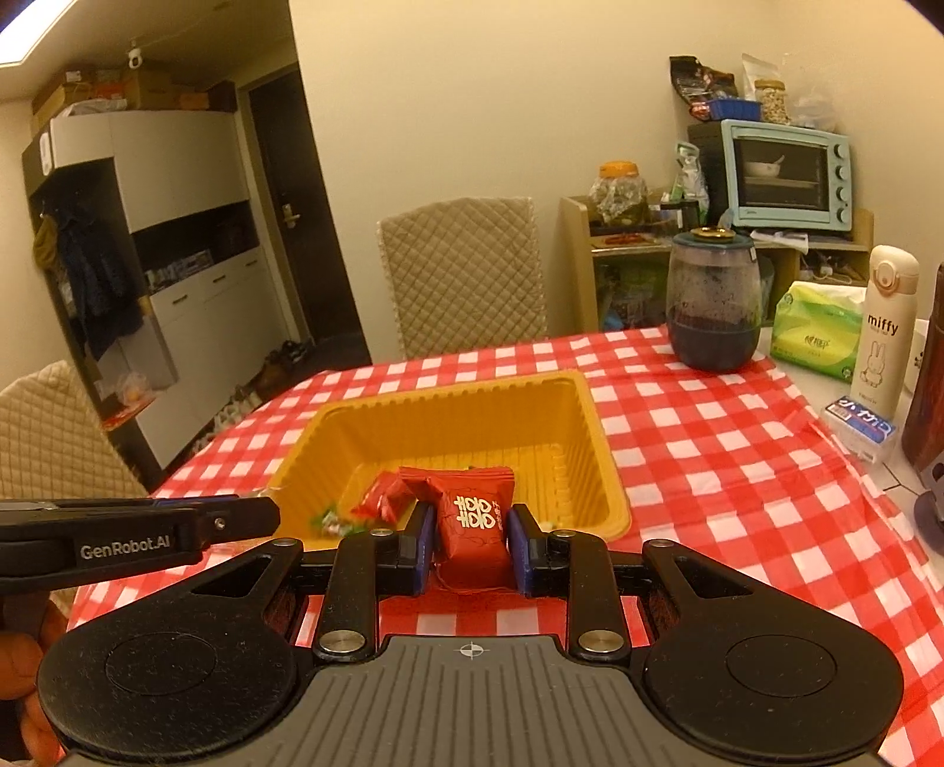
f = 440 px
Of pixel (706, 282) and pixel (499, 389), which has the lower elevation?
pixel (499, 389)

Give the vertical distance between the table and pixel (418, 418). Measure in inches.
1.6 inches

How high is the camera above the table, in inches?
10.2 inches

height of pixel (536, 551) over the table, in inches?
7.0 inches

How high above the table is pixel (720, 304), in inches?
3.5 inches

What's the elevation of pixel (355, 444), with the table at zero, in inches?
0.9 inches

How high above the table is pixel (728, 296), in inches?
3.9 inches

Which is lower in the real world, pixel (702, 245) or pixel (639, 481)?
pixel (639, 481)

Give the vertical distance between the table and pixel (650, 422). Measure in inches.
0.0 inches

